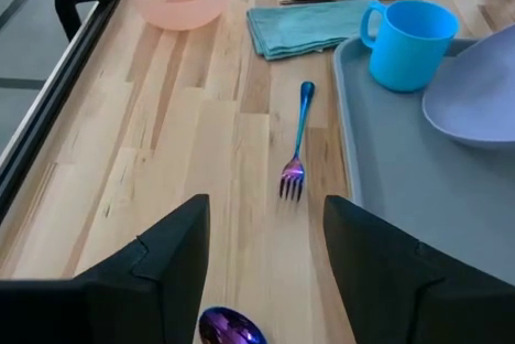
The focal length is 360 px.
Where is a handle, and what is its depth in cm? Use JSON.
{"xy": [307, 86], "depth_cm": 48.9}
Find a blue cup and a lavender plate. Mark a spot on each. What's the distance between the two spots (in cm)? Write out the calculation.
Blue cup: at (419, 25), depth: about 46.0 cm
Lavender plate: at (507, 94), depth: about 42.4 cm
Offset in the image plane: about 12.9 cm
Depth offset = 46.0 - 42.4 = 3.6 cm
Straight-line distance = sqrt(offset in the image plane^2 + depth offset^2) = sqrt(12.9^2 + 3.6^2) = 13.4 cm
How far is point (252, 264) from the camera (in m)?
0.34
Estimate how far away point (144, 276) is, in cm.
6.0
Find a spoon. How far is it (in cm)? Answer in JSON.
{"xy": [227, 329], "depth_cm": 28.1}
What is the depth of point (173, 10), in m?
0.55
